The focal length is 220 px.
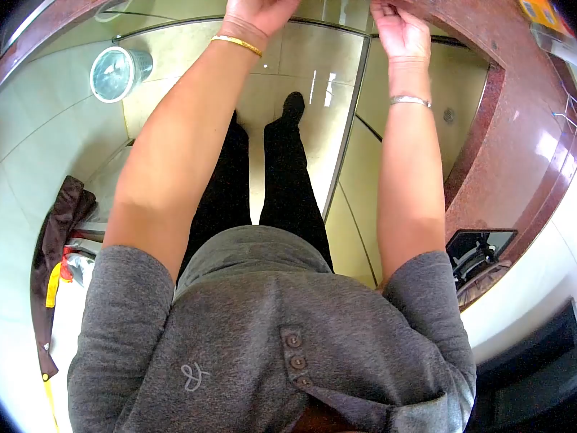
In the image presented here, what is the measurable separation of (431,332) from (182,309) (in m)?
0.22

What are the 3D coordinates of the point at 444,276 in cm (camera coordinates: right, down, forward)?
(15.9, 6.0, 18.1)

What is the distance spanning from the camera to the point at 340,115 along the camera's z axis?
3.306 ft

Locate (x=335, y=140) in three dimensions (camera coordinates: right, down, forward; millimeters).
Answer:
(245, -397, 1099)

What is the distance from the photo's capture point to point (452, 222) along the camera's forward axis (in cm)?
38.0

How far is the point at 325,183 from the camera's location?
1.25 meters

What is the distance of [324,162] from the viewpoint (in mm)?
1197

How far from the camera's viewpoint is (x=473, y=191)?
32.3 cm

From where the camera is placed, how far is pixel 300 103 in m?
0.91

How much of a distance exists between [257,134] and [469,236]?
90.0cm

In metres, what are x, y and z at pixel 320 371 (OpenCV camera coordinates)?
(0.026, 0.126, 0.149)

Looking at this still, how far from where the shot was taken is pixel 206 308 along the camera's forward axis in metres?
0.16

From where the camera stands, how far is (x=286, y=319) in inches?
7.24

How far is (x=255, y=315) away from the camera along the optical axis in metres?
0.17
